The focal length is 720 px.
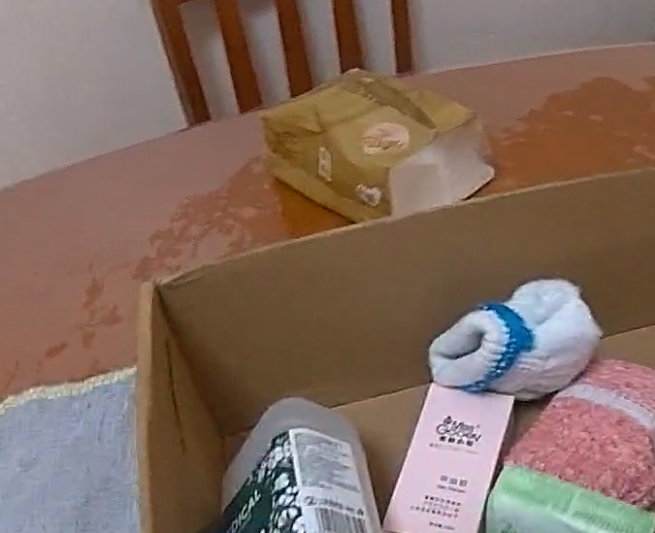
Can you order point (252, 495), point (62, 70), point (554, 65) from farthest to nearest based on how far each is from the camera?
1. point (62, 70)
2. point (554, 65)
3. point (252, 495)

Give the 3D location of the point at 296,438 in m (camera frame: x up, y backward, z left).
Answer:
(-0.061, -0.254, 0.012)

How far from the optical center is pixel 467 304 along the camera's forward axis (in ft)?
1.04

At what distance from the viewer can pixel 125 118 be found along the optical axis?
109.0cm

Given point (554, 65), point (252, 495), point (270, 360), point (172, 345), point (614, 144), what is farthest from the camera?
point (554, 65)

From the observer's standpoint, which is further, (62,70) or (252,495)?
(62,70)

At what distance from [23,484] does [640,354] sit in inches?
12.77

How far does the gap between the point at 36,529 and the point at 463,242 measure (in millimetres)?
243

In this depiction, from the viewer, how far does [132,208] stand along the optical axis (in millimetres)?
524

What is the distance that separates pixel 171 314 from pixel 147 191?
270 mm

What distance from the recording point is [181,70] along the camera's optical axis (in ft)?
3.22

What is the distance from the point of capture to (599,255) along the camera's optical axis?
311mm

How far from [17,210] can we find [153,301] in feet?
1.14

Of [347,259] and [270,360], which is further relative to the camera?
[270,360]

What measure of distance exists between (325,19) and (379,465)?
859 mm

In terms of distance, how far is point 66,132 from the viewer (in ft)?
3.55

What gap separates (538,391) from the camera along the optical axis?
0.967ft

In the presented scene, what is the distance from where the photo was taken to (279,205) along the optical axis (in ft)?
1.61

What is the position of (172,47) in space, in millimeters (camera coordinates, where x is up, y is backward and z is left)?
(305, -962, 223)

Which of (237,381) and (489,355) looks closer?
(489,355)

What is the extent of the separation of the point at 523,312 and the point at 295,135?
236mm

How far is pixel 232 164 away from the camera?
54.4cm

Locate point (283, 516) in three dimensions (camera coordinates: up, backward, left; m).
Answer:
(-0.080, -0.225, 0.016)
